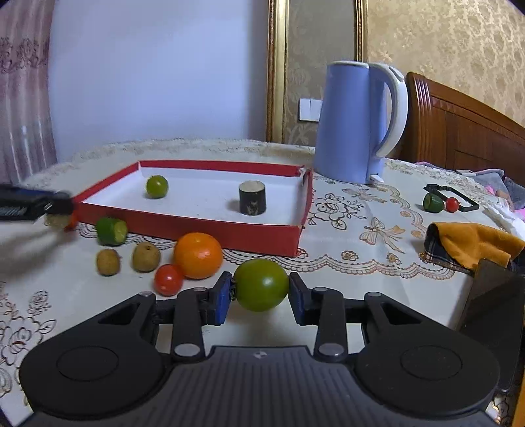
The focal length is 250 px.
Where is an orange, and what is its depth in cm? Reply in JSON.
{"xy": [197, 252], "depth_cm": 19.9}
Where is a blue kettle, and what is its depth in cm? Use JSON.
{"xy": [354, 138], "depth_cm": 40.5}
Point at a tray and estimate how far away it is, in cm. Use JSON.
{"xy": [201, 200], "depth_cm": 34.8}
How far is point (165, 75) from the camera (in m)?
0.91
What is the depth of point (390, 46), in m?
0.78
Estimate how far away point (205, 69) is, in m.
0.91
